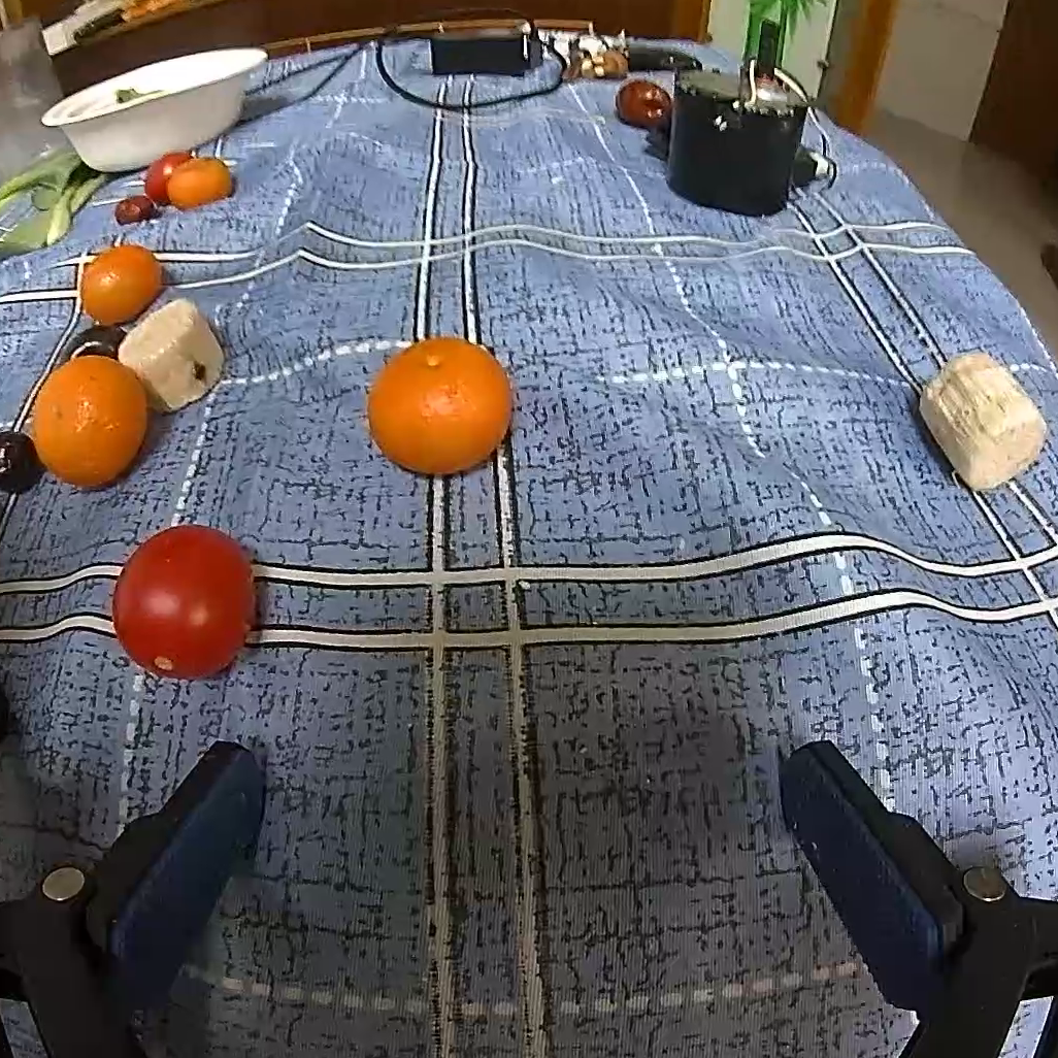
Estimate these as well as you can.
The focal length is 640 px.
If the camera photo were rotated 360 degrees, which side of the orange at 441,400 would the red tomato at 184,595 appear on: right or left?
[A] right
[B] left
B
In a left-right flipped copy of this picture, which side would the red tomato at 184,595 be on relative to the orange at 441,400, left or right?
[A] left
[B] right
B
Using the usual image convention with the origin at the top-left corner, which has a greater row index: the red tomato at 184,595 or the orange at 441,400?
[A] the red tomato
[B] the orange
A
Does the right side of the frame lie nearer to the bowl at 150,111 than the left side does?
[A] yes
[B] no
B
